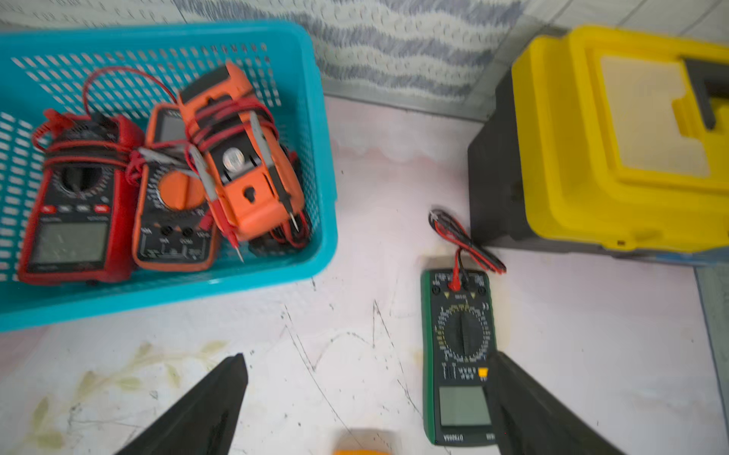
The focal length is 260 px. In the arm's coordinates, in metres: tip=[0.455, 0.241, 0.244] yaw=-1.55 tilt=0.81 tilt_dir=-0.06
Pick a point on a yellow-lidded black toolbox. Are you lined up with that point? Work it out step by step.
Yellow-lidded black toolbox: pixel (611, 138)
Spot straight below the gripper: (345, 334)
Offset right in the image ≈ 0.178 m
Offset up in the image ≈ 0.129 m
Image right, in the arm's axes = (cos(yaw), sin(yaw)) = (cos(-1.55), sin(-1.55)) = (0.021, -1.000)
Image up, in the arm's axes = (-sin(yaw), cos(yaw)) = (1.000, 0.021)
Move = offset right × image right + offset up × image up = 0.178 × (0.021, -1.000) + 0.129 × (1.000, 0.021) = (0.133, -0.175) m
Goal = tip + move = (0.455, 0.241) + (0.133, -0.175) = (0.588, 0.066) m
Length of the move = √(0.133² + (-0.175)²) = 0.220 m
Lined up (within 0.02 m)? 0.220 ≥ 0.02, so no
